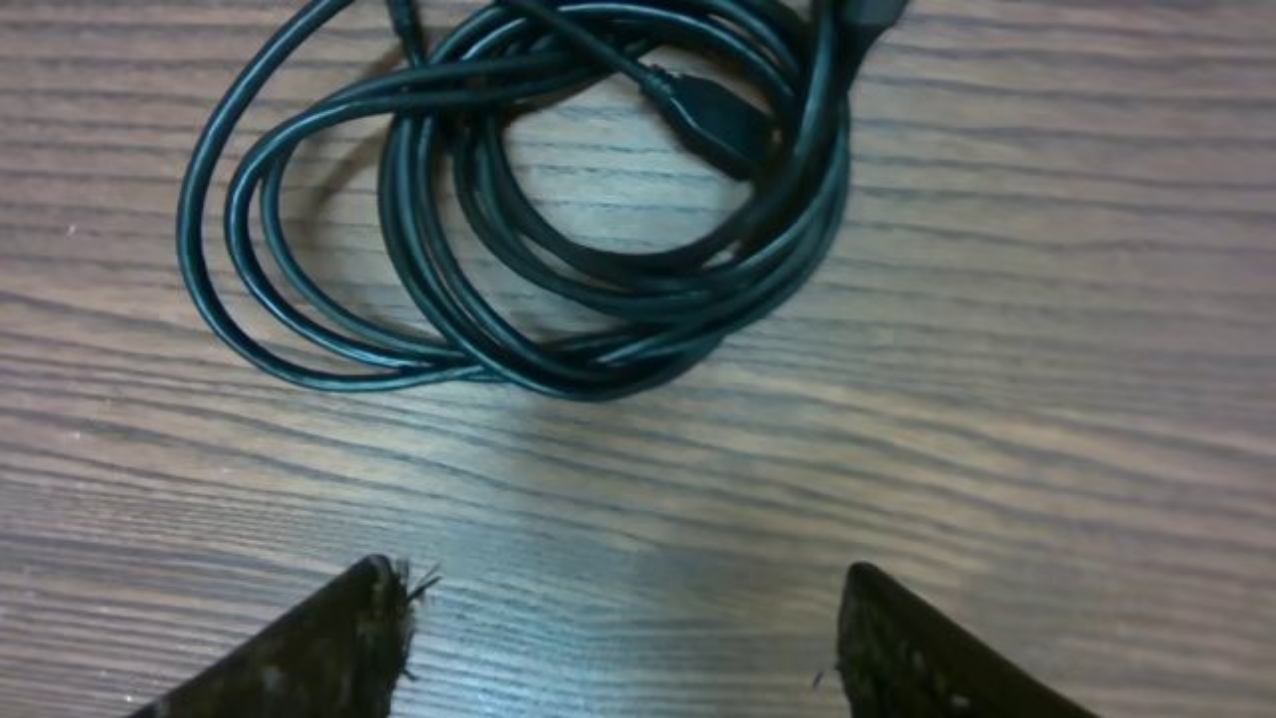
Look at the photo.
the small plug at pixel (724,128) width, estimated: 2 centimeters.
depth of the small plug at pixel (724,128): 17 centimeters.
